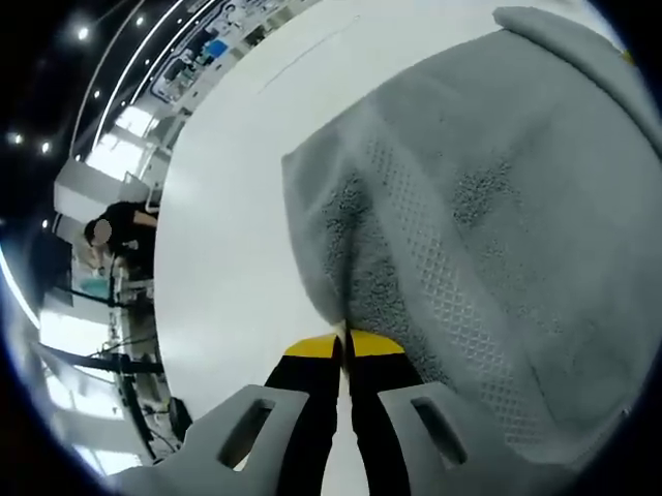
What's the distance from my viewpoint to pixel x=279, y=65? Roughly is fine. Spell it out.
Thirty-three centimetres.
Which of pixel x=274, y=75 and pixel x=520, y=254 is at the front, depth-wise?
Pixel x=520, y=254.
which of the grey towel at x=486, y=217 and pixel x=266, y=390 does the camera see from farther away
The grey towel at x=486, y=217.
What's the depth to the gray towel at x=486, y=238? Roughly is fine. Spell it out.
Ten centimetres.
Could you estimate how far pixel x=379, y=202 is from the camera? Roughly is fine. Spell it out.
Thirteen centimetres.
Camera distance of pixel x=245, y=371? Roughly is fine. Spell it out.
Seventeen centimetres.
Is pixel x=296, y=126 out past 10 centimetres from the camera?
Yes.
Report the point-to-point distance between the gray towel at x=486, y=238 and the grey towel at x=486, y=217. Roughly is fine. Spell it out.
One centimetre.
